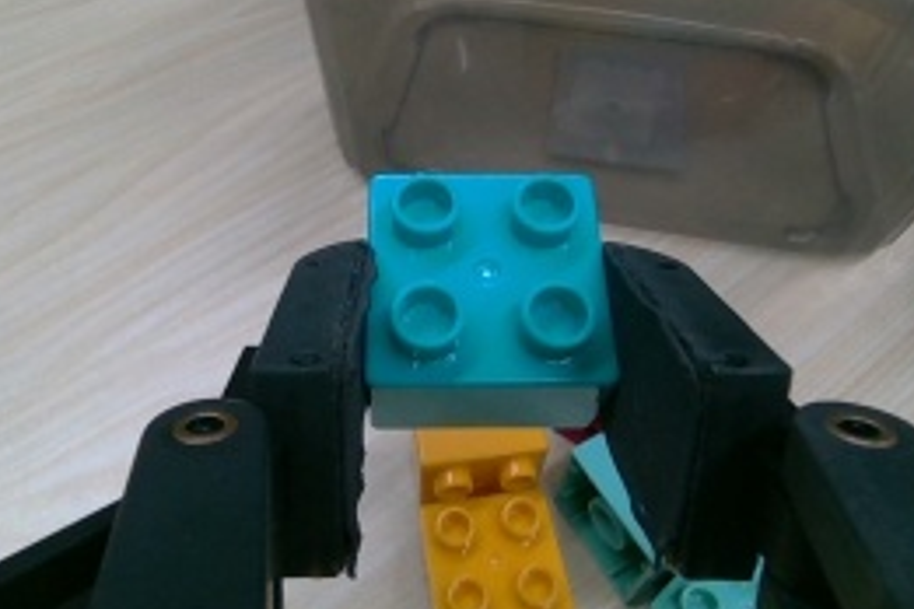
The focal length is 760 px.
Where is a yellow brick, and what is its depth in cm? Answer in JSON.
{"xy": [495, 561], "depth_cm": 17.7}
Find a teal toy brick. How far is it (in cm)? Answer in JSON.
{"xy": [488, 309], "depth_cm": 10.2}
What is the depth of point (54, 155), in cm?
29.0
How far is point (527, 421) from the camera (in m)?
0.105
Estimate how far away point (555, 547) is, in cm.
17.9
